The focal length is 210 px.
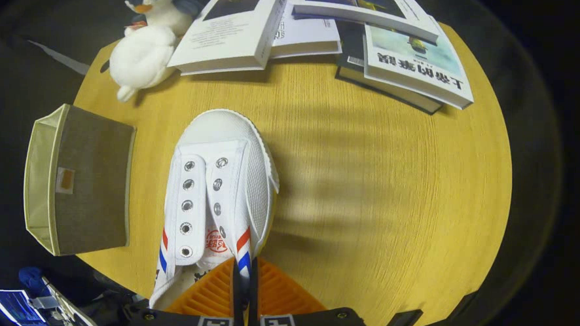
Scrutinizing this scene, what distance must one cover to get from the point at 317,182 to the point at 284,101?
0.150 meters

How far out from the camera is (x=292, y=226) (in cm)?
28.8

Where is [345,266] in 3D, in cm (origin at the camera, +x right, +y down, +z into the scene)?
(8.7, 16.4, 26.7)

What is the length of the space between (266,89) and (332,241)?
0.936 ft

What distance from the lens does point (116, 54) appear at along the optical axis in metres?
0.262

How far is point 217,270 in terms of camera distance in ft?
0.353

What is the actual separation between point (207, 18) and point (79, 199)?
0.434 metres

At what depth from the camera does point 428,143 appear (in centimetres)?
28.7

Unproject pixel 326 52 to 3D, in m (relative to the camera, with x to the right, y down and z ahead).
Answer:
(0.065, -0.194, 0.288)

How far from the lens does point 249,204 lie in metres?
0.134

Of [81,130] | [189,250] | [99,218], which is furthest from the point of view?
[99,218]

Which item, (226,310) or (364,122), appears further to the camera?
(364,122)

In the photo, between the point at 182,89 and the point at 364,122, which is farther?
the point at 182,89

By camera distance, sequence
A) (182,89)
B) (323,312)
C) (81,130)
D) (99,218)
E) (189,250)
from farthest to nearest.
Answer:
(182,89) → (99,218) → (81,130) → (189,250) → (323,312)

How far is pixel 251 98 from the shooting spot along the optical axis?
0.336 meters

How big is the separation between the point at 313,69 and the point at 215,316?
1.249 feet

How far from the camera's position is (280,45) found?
11.01 inches

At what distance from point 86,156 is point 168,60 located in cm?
23.8

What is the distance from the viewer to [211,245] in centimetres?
13.4

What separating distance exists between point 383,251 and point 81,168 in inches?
18.97

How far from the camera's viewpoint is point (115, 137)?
296mm

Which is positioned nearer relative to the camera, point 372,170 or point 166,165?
point 372,170

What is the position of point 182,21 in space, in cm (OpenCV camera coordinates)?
(-19.5, -34.6, 31.1)
